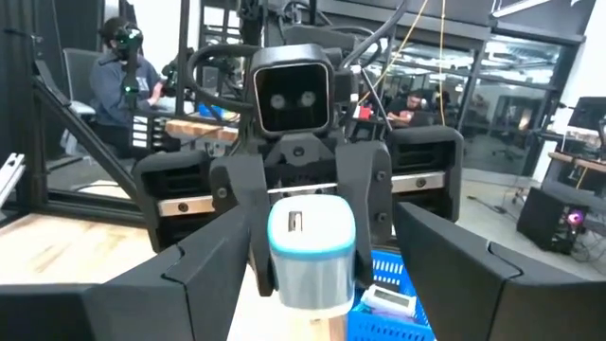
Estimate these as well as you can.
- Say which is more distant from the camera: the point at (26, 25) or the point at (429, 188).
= point at (26, 25)
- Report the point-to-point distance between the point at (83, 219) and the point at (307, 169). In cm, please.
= 54
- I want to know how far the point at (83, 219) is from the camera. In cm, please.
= 54
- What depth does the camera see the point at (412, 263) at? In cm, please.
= 9
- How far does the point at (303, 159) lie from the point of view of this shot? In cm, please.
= 18
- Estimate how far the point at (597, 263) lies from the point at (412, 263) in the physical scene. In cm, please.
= 362
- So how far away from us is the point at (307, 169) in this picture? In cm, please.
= 18
